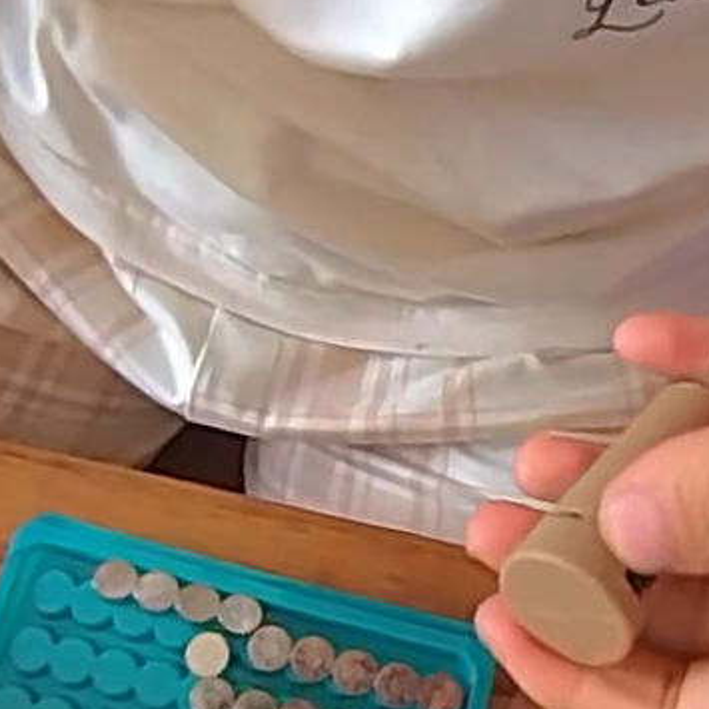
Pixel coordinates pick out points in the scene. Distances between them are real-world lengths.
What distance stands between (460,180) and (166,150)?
97mm

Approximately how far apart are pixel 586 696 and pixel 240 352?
0.229 m

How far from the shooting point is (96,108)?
0.396m

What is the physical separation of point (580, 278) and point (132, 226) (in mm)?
141

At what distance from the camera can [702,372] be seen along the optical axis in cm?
21.7

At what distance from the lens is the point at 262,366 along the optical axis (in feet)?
1.324

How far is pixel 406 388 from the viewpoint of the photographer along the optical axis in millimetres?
406

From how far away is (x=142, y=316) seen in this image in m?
0.415

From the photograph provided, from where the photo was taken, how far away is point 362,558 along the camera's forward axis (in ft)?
1.189

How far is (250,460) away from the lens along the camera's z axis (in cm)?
47.0

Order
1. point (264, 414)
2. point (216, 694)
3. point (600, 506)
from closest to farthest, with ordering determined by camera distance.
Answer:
point (600, 506), point (216, 694), point (264, 414)

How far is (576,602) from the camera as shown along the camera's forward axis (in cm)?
18.5

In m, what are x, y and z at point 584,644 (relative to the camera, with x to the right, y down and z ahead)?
(0.034, 0.043, 0.186)

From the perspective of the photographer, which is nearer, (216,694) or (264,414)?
(216,694)

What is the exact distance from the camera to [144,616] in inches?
13.46

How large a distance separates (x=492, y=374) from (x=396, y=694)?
109 mm

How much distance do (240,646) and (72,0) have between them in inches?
7.47

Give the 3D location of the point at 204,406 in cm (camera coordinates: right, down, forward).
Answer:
(-4.7, 1.6, 40.3)

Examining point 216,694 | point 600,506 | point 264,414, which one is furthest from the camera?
point 264,414

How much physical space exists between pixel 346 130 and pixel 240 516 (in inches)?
4.45

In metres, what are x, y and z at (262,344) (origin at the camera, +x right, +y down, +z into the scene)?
(-0.029, -0.003, 0.405)

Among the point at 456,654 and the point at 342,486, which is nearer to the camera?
the point at 456,654

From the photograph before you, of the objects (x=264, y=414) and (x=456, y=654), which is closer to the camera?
(x=456, y=654)
